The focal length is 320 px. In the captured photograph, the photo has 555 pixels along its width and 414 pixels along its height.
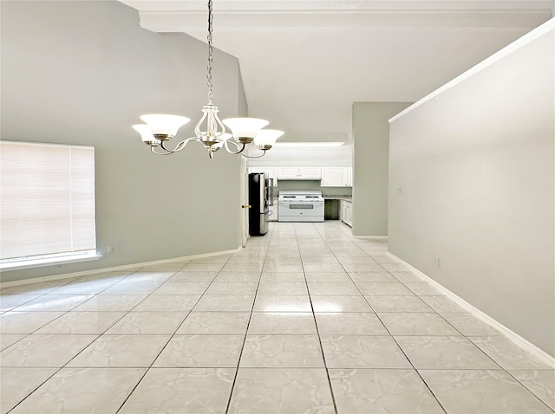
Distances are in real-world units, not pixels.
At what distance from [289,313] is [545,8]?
16.6 feet

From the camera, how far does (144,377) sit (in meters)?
1.80

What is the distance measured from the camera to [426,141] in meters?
3.65

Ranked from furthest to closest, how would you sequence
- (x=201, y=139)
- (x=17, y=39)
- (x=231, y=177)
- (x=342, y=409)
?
(x=231, y=177) > (x=17, y=39) > (x=201, y=139) > (x=342, y=409)

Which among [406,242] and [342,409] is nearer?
[342,409]

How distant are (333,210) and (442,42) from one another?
6.41 metres

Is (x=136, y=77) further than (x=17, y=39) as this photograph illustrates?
Yes

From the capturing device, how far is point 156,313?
2.73 metres

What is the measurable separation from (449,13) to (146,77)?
4.05 meters

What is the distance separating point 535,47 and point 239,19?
3423 millimetres

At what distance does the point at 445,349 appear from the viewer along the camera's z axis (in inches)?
82.9

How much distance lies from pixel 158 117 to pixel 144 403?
63.3 inches

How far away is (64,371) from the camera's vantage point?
187cm

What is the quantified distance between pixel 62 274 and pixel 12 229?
2.29ft

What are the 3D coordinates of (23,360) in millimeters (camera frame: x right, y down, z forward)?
(-1557, 945, 1979)

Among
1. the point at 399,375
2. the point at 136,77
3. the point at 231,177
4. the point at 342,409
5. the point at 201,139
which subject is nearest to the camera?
the point at 342,409

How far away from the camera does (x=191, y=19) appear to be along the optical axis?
4.20 m

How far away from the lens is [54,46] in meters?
3.49

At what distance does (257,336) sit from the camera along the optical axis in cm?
230

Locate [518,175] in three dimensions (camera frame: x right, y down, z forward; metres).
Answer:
(1.64, -0.22, 2.19)

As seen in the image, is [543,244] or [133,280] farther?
[133,280]

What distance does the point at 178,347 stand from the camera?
214 centimetres

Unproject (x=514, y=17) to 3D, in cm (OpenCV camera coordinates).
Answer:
(314, -251, 427)
